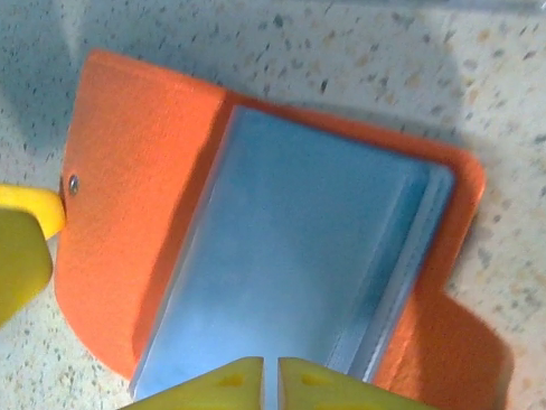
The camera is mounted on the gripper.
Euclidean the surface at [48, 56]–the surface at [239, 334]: 18.5 cm.
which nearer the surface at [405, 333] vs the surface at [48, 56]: The surface at [405, 333].
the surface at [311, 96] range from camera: 12.8 cm.
